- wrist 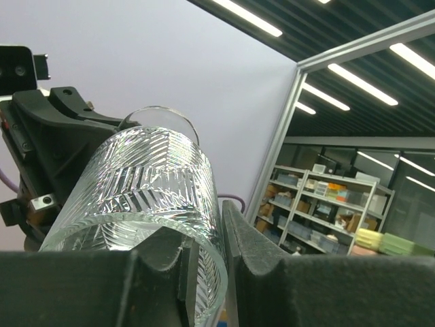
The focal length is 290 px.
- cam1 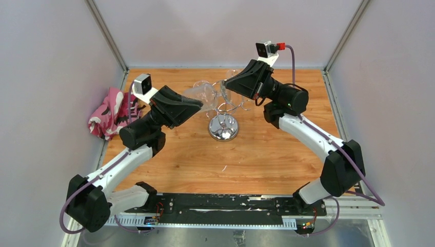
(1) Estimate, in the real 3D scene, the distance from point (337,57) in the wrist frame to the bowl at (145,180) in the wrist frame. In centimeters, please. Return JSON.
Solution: {"value_cm": 80.1}
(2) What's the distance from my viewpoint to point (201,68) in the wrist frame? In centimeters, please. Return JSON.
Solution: {"value_cm": 82.7}
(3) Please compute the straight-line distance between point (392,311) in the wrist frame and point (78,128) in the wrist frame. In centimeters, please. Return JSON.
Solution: {"value_cm": 20.7}
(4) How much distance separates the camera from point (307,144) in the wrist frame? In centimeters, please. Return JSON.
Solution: {"value_cm": 575.1}
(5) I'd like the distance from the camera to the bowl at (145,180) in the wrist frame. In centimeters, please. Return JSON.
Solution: {"value_cm": 10.2}
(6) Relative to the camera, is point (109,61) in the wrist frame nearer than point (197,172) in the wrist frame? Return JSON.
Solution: {"value": false}
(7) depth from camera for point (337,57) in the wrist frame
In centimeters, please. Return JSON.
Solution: {"value_cm": 77.1}
